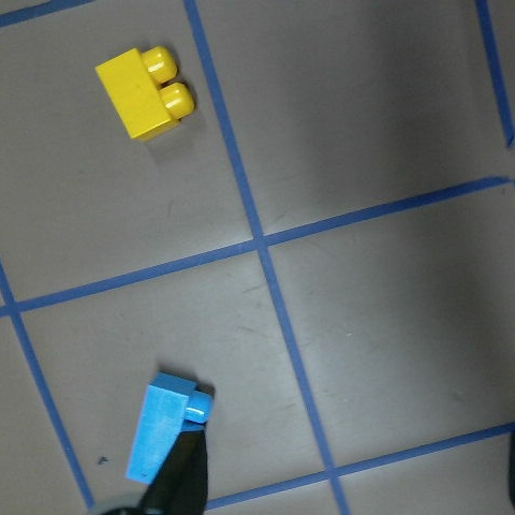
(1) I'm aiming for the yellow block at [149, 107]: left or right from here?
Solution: Left
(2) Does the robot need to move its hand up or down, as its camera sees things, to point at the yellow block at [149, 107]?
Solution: Up
